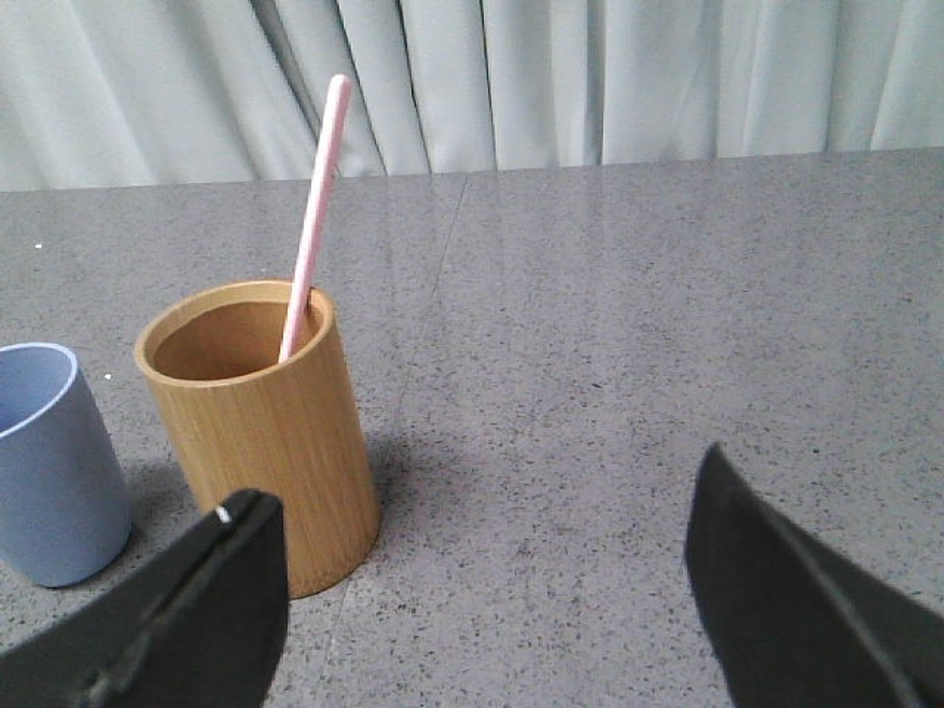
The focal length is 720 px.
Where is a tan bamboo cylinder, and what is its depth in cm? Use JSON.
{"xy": [254, 421], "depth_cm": 28.6}
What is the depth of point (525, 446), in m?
0.418
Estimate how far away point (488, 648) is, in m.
0.317
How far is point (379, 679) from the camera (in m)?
0.310
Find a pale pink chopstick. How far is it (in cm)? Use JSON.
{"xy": [339, 89], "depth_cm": 30.7}
